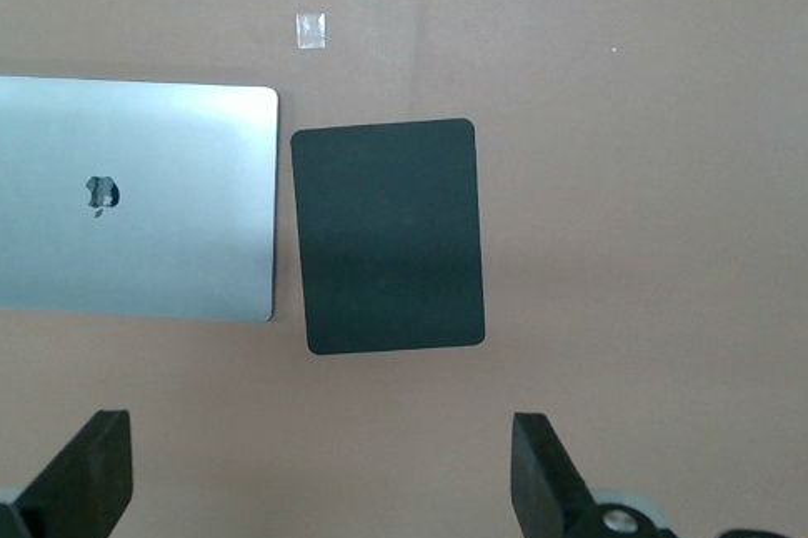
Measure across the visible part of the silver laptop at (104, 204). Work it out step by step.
Real span ≈ 20.8 cm
Opposite edges: (100, 310), (110, 82)
Span in the image = sqrt((110 - 100)^2 + (310 - 82)^2) = 228 px
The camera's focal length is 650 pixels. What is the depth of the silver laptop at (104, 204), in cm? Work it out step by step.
Distance from the camera = focal length * real span / span in the image = 650 * 20.8 / 228 = 59.3 cm
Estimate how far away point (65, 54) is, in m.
0.575
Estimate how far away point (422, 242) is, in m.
0.583
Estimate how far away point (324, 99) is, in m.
0.573
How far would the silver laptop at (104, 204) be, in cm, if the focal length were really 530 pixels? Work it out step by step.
Distance from the camera = focal length * real span / span in the image = 530 * 20.8 / 228 = 48.4 cm
